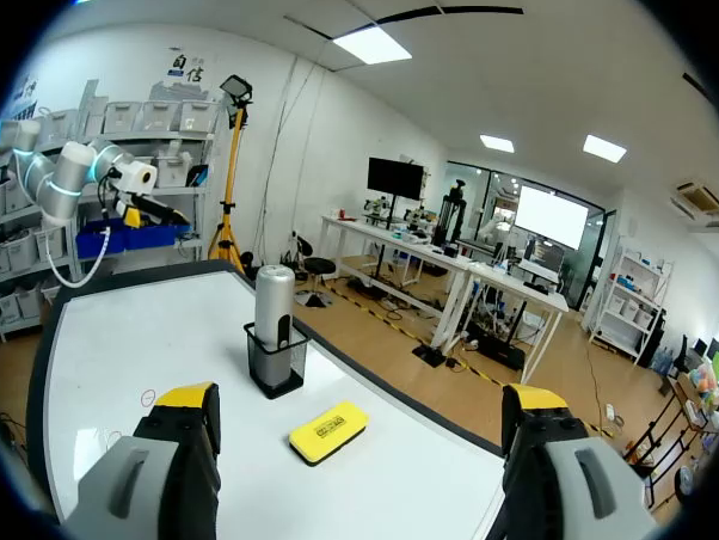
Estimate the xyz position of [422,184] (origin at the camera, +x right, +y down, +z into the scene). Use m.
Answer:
(0.621, -0.854, 2.358)

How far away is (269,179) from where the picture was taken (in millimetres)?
2492

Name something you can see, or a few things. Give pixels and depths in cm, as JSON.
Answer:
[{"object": "probe", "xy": [272, 307], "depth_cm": 30.6}]

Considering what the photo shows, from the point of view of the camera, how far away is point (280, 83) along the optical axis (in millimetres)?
2083

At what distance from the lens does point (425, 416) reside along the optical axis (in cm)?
35.7

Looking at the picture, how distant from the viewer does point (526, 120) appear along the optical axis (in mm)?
2437

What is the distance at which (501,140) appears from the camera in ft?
11.468

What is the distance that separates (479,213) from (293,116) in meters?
4.600

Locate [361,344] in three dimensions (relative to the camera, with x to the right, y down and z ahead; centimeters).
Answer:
(1.3, 56.5, 185.2)

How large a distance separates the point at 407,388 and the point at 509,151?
466.0 cm

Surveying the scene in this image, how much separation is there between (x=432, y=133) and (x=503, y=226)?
3.018 metres

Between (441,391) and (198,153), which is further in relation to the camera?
(198,153)

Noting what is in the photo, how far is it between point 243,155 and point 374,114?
7.109 feet

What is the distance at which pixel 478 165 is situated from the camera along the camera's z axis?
16.767ft

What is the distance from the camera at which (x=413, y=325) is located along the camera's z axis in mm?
2285

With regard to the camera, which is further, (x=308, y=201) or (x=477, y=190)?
(x=477, y=190)

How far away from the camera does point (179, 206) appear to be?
180.1cm
